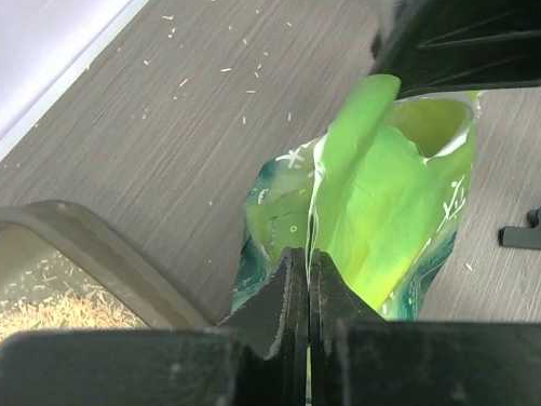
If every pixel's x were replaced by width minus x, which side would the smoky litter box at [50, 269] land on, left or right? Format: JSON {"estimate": "right"}
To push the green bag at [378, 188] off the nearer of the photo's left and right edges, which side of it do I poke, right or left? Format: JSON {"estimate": "left"}
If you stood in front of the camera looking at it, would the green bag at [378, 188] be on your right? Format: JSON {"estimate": "no"}
